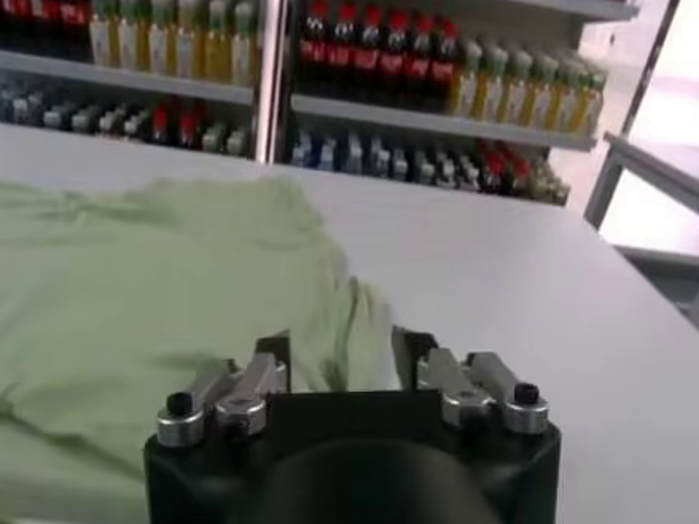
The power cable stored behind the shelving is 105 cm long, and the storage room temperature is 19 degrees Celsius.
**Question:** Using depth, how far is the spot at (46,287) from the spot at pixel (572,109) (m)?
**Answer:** 1.44

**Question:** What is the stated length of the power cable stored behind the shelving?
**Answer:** The stated length of the power cable is 105 cm.

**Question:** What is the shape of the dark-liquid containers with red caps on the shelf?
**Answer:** They are upright bottles with rounded bodies that narrow towards the cap.

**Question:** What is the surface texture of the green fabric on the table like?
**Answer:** The green fabric is plain and soft-looking, with visible wrinkles and folds.

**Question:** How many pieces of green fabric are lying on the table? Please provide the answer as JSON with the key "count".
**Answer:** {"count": 1}

